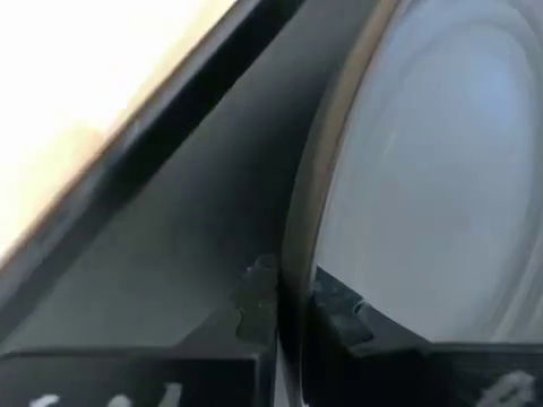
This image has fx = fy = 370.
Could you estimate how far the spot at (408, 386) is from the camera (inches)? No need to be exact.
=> Approx. 2 in
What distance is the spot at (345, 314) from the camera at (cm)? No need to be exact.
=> Approx. 7 cm
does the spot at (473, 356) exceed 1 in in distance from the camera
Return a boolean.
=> True
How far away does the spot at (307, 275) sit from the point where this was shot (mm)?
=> Approx. 87 mm
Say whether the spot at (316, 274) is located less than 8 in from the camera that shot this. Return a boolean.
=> True
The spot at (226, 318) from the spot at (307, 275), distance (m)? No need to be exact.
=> Approx. 0.03 m
